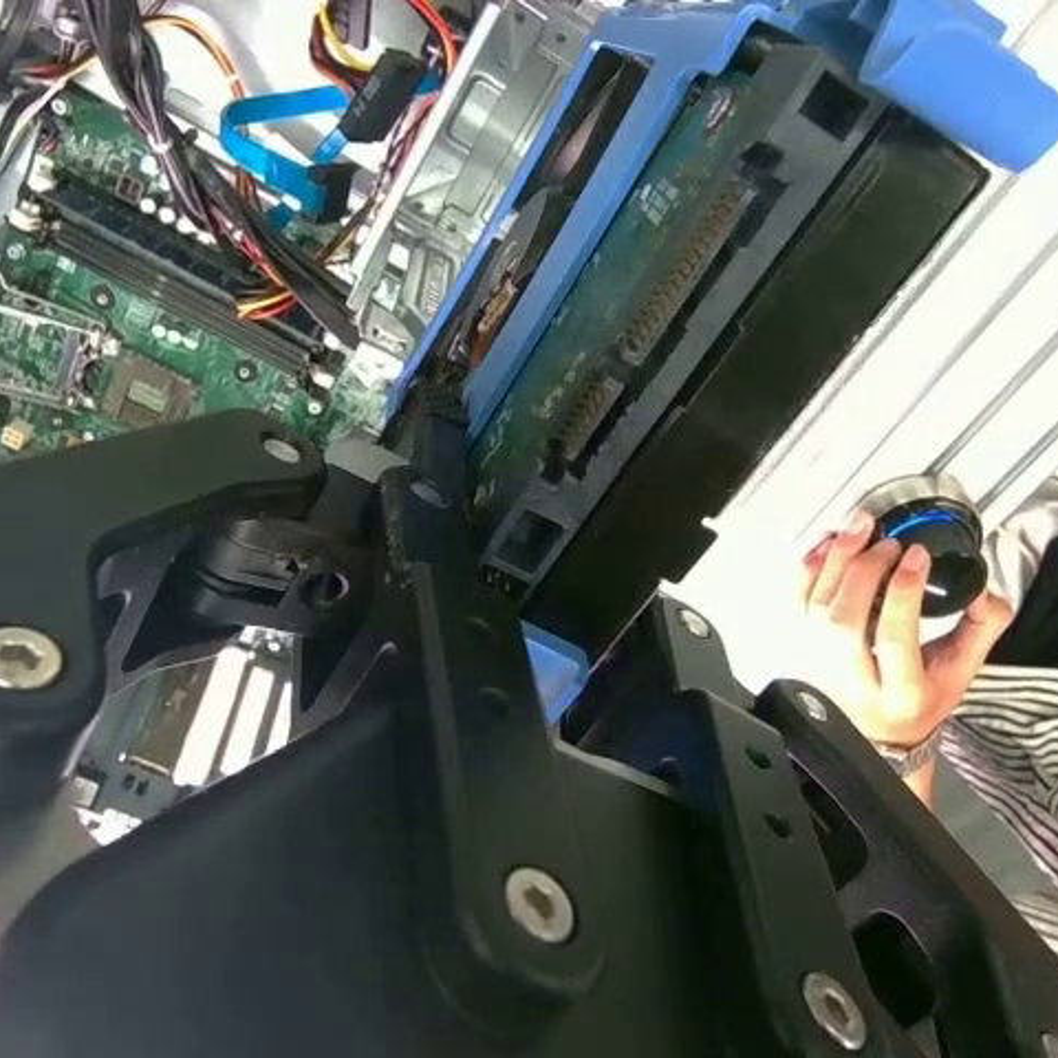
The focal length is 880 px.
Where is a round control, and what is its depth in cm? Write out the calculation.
Pixel: (924, 508)
Endpoints: (895, 480), (975, 599)
Apparent span = sqrt((975 - 895)^2 + (599 - 480)^2) = 143 px
True span ≈ 7.5 cm
Distance = focal length * true span / apparent span = 880 * 7.5 / 143 = 46.2 cm
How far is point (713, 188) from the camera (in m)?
0.098
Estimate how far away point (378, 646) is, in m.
0.096
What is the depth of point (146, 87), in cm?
31.2
